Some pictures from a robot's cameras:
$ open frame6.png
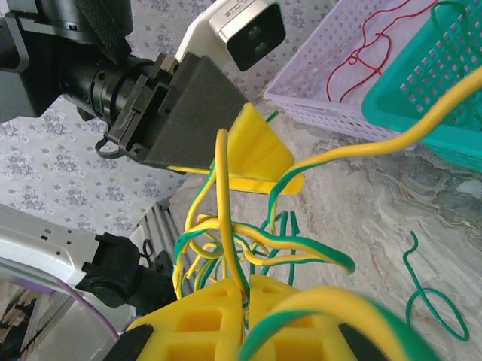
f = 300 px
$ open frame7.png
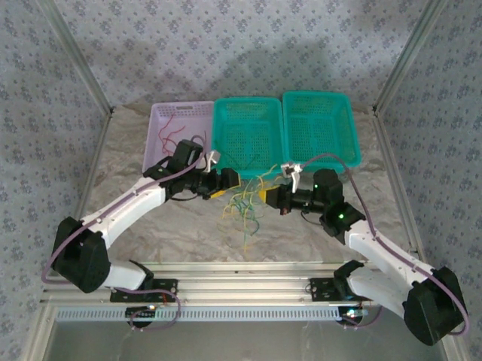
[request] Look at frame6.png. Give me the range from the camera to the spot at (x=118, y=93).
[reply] around 19.5 centimeters
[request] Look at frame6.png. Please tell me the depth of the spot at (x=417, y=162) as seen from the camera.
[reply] around 32.2 centimeters
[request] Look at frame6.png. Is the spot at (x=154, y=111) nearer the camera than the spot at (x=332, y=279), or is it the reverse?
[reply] the spot at (x=154, y=111)
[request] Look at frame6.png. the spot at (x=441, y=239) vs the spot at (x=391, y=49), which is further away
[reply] the spot at (x=391, y=49)
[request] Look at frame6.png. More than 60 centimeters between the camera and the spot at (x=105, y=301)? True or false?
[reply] false
